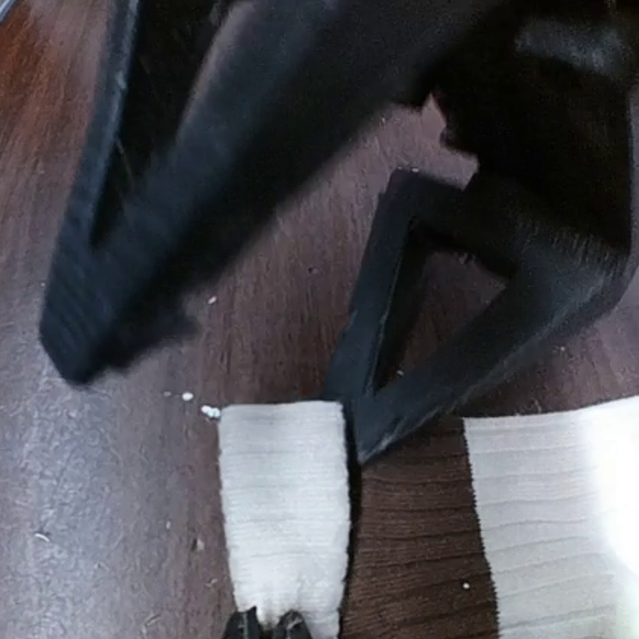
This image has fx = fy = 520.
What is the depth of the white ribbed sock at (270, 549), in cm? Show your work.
Real size: about 2.6 cm
Endpoints: (229, 552), (346, 546)
Size in pixels = sqrt((346 - 229)^2 + (552 - 546)^2) = 117 px
Distance from the camera = focal length * real size / size in pixels = 520 * 2.6 / 117 = 11.6 cm
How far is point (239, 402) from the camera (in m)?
0.126
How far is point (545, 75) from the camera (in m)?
0.064
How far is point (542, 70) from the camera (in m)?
0.064
